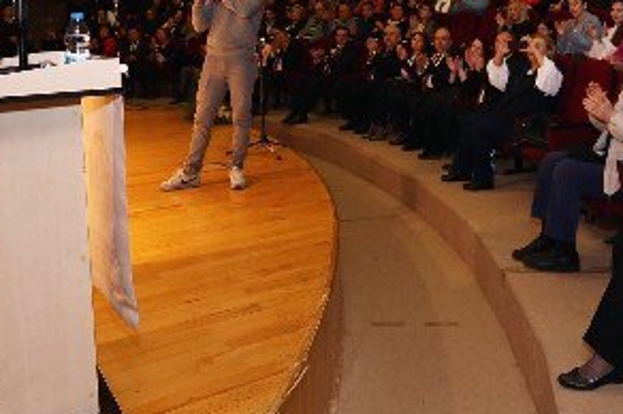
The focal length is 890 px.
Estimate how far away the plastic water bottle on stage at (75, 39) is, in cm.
193.1
